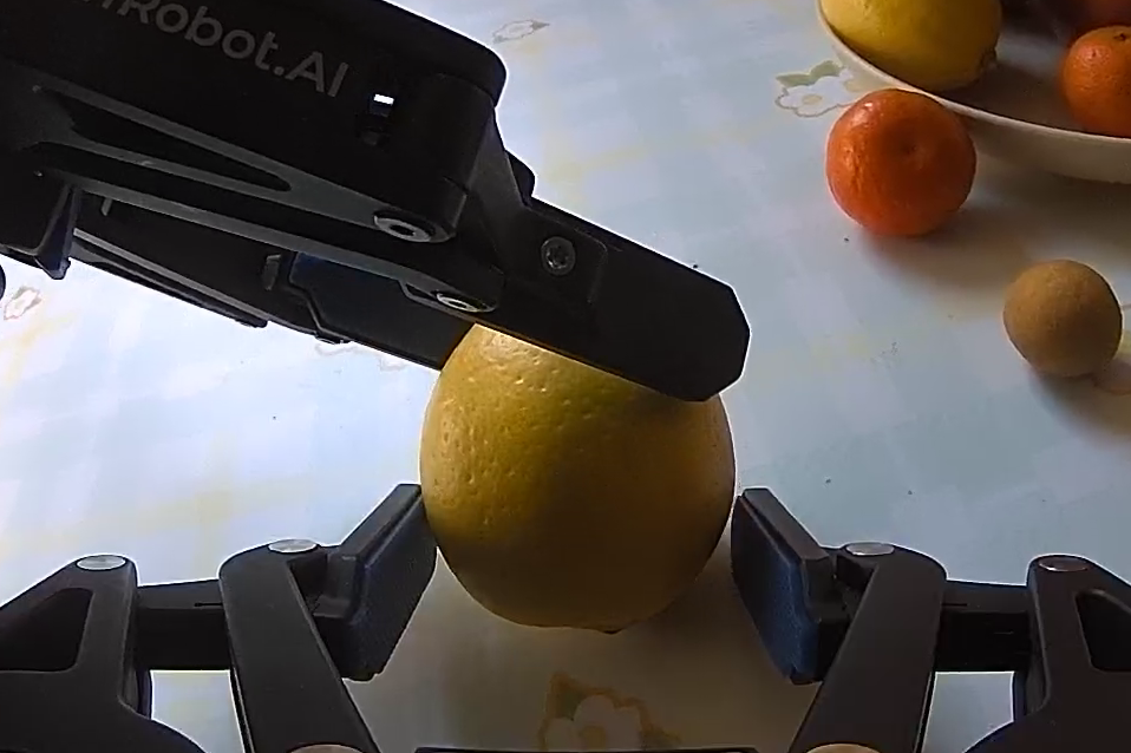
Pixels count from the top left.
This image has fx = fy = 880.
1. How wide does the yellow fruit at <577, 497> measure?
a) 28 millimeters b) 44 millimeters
b
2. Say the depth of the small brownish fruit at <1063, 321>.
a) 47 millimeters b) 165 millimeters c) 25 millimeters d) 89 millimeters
b
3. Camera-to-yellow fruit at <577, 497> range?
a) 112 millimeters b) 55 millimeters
a
